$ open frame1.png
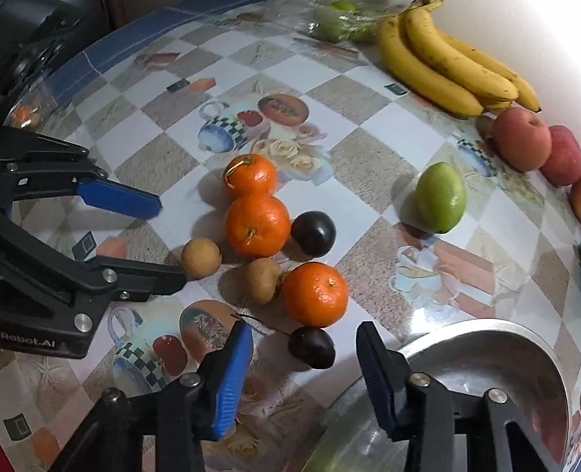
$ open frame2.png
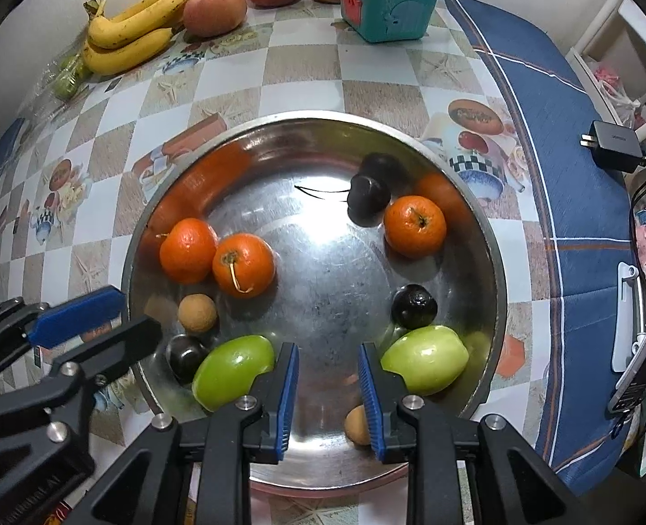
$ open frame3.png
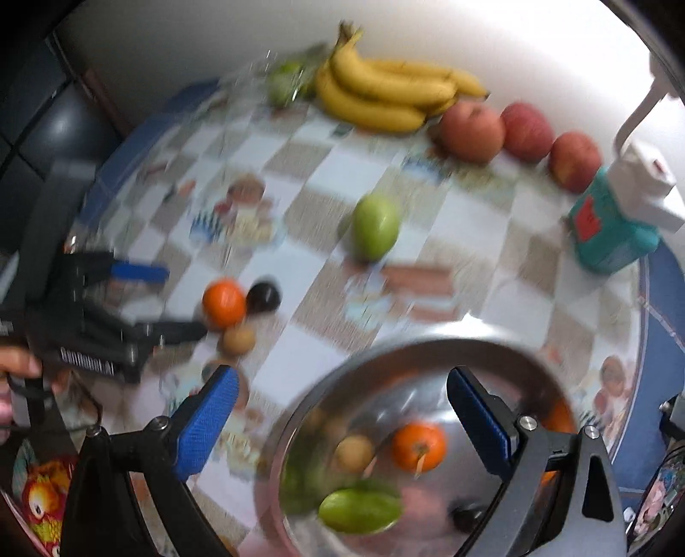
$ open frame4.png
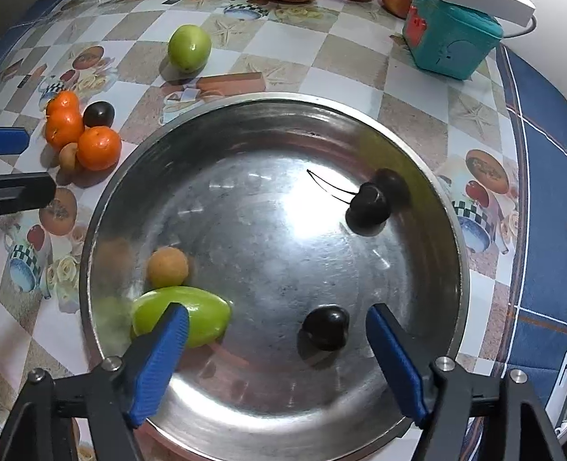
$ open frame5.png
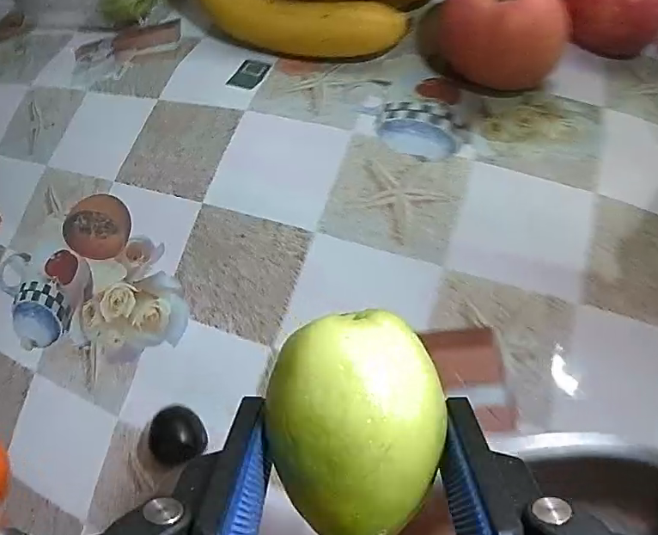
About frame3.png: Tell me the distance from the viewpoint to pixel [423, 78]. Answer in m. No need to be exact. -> 0.22 meters from the camera.
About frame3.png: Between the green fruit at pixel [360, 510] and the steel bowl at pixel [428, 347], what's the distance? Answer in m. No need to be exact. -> The distance is about 0.12 meters.
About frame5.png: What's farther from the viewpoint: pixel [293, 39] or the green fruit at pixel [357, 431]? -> pixel [293, 39]
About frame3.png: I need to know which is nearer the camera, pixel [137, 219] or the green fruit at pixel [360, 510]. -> Should be the green fruit at pixel [360, 510].
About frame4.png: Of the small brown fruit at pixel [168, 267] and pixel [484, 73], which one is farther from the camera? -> Pixel [484, 73] is further.
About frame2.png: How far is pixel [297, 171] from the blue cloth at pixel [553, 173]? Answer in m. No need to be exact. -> 0.23 meters
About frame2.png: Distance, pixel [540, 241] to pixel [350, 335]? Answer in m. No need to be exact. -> Just about 0.17 meters.
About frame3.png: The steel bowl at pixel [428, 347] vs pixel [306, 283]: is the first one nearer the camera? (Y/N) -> Y.
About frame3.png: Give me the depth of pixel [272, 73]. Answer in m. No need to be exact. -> Roughly 0.34 meters from the viewpoint.
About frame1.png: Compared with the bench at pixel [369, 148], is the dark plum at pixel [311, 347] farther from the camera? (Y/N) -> N.
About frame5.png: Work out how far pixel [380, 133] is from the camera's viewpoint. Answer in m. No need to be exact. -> 0.28 meters from the camera.
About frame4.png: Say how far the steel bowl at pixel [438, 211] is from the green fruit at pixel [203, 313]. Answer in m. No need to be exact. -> roughly 0.15 meters
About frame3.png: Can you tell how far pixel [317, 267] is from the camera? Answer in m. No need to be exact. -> Approximately 0.22 meters.
